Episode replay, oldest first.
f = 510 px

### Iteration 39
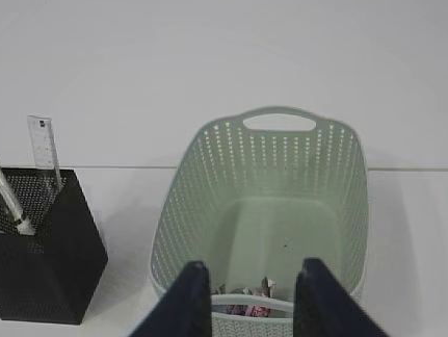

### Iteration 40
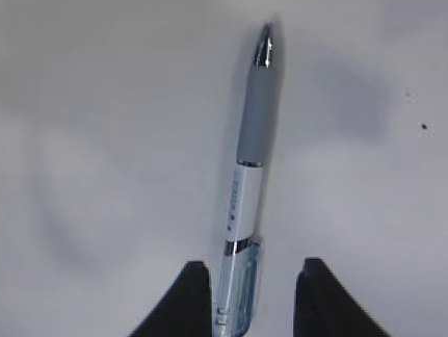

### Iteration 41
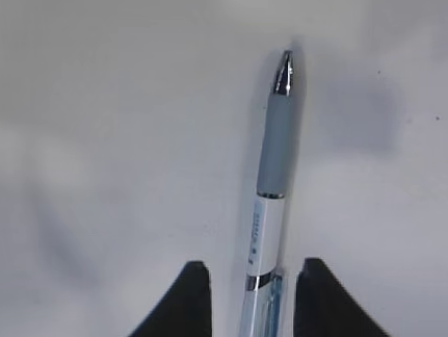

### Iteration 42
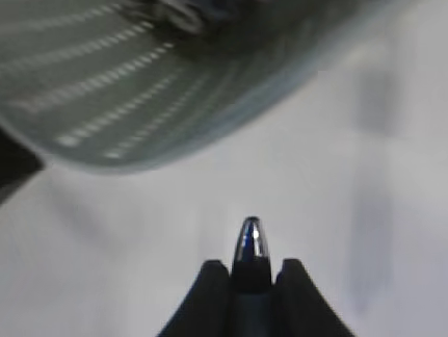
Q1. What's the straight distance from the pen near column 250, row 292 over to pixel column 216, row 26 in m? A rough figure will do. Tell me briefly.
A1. It's about 0.11 m.

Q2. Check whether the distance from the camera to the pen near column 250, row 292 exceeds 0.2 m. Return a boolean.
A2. False

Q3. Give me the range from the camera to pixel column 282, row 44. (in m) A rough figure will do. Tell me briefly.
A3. Around 0.19 m.

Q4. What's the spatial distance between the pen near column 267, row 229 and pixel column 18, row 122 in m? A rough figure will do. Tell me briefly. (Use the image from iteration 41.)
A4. 0.12 m

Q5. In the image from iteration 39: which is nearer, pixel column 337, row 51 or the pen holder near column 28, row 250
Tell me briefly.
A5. The nearer one is the pen holder near column 28, row 250.

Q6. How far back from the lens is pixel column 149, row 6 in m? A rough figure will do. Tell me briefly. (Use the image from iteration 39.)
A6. That's 0.94 m.

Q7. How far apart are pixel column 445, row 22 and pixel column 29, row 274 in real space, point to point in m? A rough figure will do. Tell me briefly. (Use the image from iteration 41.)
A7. approx 0.21 m

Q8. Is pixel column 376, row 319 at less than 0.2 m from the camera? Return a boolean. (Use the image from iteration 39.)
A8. False

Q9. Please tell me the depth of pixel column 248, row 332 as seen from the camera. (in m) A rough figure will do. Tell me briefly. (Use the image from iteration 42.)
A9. Estimated at 0.10 m.

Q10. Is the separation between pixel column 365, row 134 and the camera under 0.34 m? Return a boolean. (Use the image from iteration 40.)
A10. True

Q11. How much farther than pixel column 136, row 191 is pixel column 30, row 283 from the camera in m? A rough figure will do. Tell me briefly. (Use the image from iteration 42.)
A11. Roughly 0.04 m.

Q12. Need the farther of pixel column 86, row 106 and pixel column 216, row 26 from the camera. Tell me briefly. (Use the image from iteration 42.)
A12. Looks like pixel column 216, row 26.

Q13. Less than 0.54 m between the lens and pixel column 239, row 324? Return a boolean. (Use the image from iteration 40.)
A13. True

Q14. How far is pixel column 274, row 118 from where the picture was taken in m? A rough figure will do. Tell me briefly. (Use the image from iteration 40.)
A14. Around 0.21 m.

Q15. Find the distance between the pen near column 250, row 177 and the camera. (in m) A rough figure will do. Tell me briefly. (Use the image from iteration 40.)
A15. Around 0.21 m.

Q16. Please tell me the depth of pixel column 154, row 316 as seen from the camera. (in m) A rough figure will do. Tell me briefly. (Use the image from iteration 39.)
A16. I'd say 0.09 m.

